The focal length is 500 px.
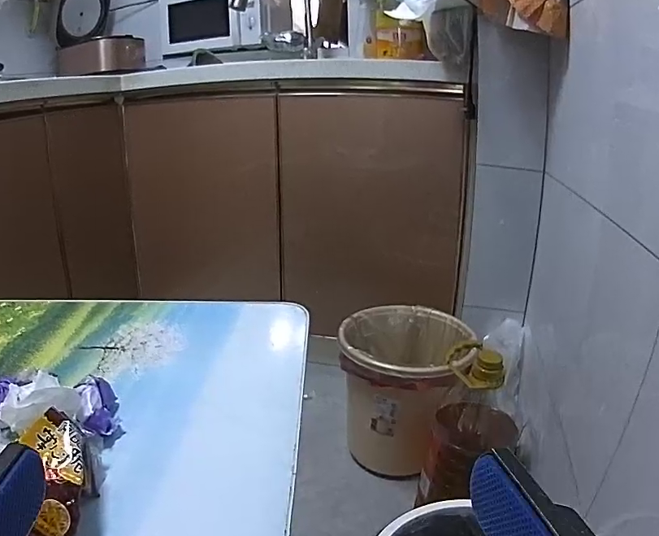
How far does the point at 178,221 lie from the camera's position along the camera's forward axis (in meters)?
1.320

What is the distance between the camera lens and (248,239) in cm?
129.7

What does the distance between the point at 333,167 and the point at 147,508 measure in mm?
990

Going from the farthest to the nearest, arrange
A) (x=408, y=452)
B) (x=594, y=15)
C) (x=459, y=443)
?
(x=408, y=452), (x=459, y=443), (x=594, y=15)

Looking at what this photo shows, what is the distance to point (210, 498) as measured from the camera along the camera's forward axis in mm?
317

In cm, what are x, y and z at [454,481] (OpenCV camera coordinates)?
(21.3, 33.9, 74.8)

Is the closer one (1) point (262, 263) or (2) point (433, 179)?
(2) point (433, 179)

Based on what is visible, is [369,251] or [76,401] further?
[369,251]

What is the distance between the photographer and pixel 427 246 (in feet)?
3.970

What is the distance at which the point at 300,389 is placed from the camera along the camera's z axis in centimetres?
45.4

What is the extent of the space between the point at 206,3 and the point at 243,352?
1.559m

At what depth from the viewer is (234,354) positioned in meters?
0.511

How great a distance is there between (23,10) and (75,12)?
7.90 inches

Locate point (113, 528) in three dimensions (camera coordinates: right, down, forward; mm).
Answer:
(-140, 173, 278)

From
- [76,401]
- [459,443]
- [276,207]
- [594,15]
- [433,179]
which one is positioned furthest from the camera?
[276,207]

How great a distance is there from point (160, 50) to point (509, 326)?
1.565 metres

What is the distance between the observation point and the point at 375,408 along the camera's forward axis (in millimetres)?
901

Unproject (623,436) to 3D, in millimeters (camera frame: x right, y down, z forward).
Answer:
(307, 161, 428)

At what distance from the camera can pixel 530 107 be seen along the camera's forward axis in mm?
889

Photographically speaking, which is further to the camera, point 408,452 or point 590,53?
point 408,452

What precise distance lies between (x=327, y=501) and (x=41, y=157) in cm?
95.2

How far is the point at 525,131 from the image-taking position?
90.6 cm

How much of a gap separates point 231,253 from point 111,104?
526mm
